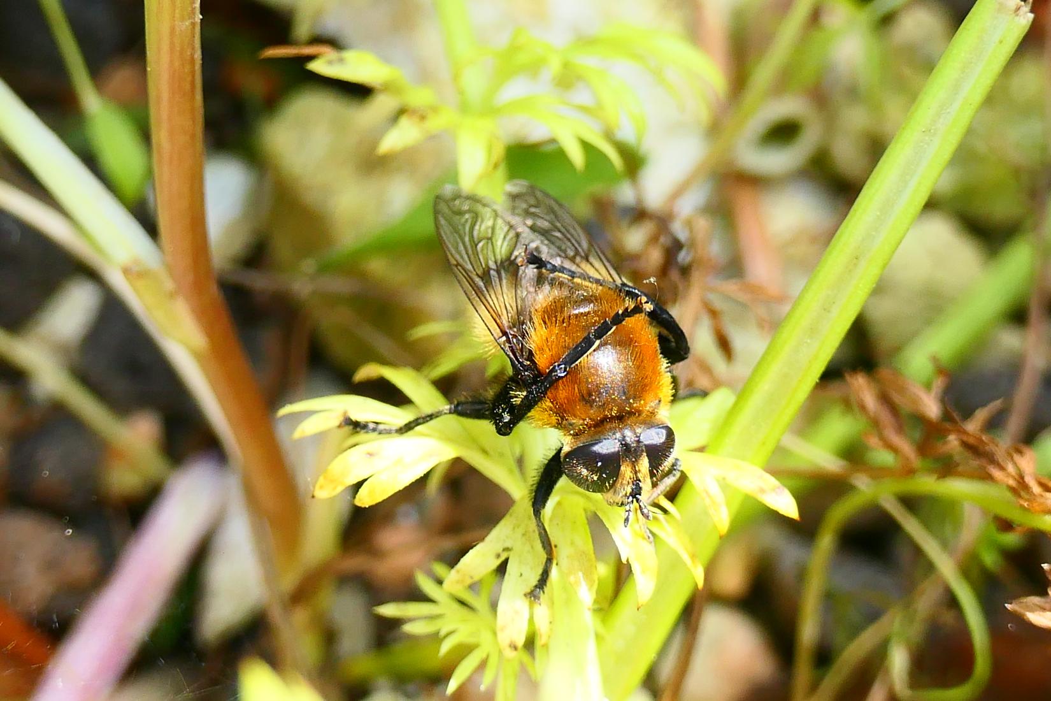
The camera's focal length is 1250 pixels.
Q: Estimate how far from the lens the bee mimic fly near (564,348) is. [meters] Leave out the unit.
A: 0.044
